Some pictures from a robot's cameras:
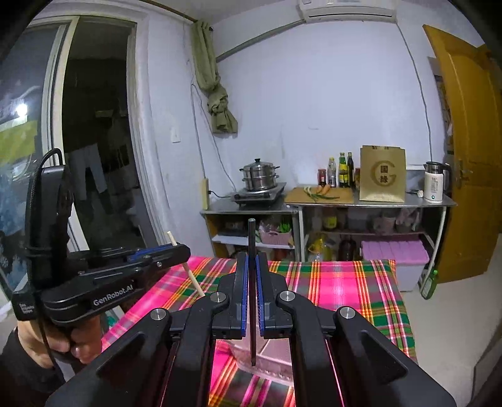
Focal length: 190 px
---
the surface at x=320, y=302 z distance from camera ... 44 cm
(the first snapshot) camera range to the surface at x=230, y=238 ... 151 cm
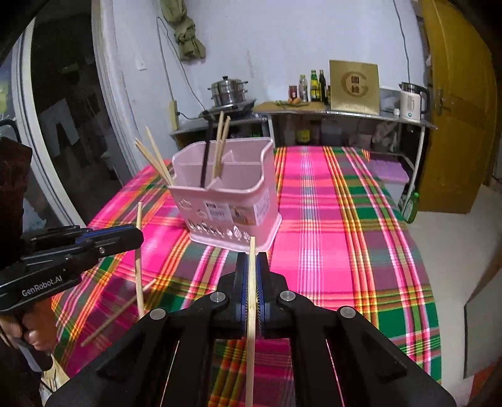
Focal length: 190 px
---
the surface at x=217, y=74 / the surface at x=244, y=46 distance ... 34 cm
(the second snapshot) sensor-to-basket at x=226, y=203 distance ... 24 cm
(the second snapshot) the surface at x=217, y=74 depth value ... 133 cm
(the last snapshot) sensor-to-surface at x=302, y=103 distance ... 110 cm
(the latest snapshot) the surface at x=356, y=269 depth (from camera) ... 22 cm
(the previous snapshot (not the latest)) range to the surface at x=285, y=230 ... 127 cm
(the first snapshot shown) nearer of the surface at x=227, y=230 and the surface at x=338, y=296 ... the surface at x=338, y=296
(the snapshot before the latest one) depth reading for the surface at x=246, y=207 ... 134 cm
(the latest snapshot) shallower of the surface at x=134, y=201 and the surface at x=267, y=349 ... the surface at x=267, y=349
